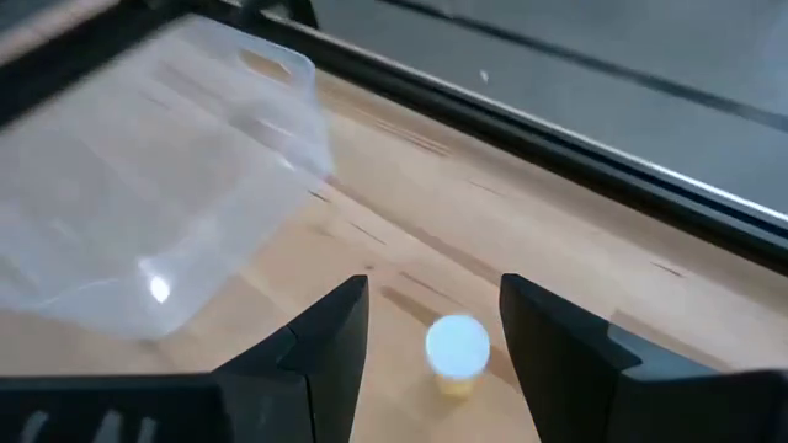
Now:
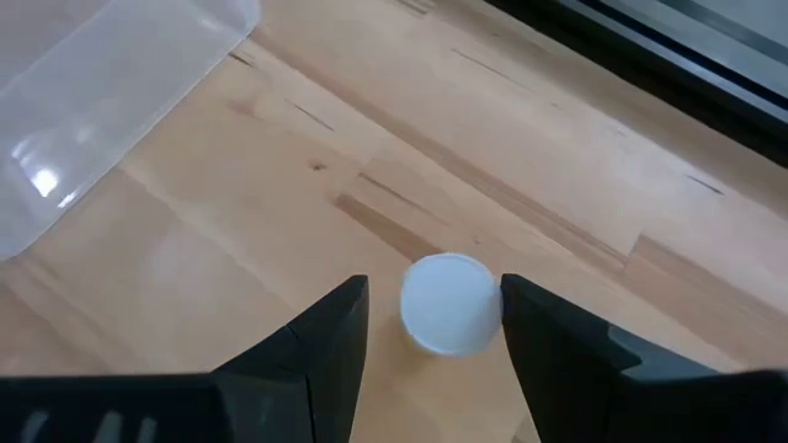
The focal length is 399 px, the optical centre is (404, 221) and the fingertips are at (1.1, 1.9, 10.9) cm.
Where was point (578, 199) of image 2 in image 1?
[564, 284]
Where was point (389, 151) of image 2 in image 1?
[422, 256]
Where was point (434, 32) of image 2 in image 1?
[452, 169]
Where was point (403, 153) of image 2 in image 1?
[431, 256]
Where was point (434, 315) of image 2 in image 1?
[454, 351]
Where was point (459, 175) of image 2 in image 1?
[473, 270]
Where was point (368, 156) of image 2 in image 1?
[406, 260]
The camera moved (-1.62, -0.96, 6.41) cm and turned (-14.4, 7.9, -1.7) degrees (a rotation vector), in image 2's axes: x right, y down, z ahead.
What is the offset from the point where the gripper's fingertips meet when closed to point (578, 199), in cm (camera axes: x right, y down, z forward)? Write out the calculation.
Match in image 1: (564, 284)
Lens distortion: small
With the camera's turn undone = (564, 284) rotated by (14.4, -7.9, 1.7) degrees = (501, 186)
Disparity in x = 501 - 578 = -77 px
Pixels from centre = 501 - 404 = 97 px
Depth = (focal length * move right - pixels from centre * move ahead) / disparity = (399 * (-1.62) - 97 * 6.41) / (-77) = (-646.38 - 621.77) / (-77) = -1268.15 / (-77) = 16.5 cm
Right of the camera = (x - centre x) * depth / focal length = (578 - 404) * 16.5 / 399 = 7.2 cm
Down from the camera = (y - centre y) * depth / focal length = (199 - 221) * 16.5 / 399 = -0.9 cm
From the fingertips = (right, down, depth) - fingertips = (7.2, -0.9, 16.5) - (1.1, 1.9, 10.9) = (6.1, -2.8, 5.6) cm
Between the fingers? no
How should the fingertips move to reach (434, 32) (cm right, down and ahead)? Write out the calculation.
Match in image 1: (452, 169)
Lens distortion: small
With the camera's turn undone = (452, 169) rotated by (14.4, -7.9, 1.7) degrees = (401, 63)
Disparity in x = 401 - 434 = -33 px
Pixels from centre = 401 - 404 = -3 px
Depth = (focal length * move right - pixels from centre * move ahead) / disparity = (399 * (-1.62) - (-3) * 6.41) / (-33) = (-646.38 - (-19.23)) / (-33) = -627.15 / (-33) = 19.0 cm
Right of the camera = (x - centre x) * depth / focal length = (434 - 404) * 19.0 / 399 = 1.4 cm
Down from the camera = (y - centre y) * depth / focal length = (32 - 221) * 19.0 / 399 = -9.0 cm
From the fingertips = (right, down, depth) - fingertips = (1.4, -9.0, 19.0) - (1.1, 1.9, 10.9) = (0.3, -10.9, 8.1) cm
Between the fingers? no
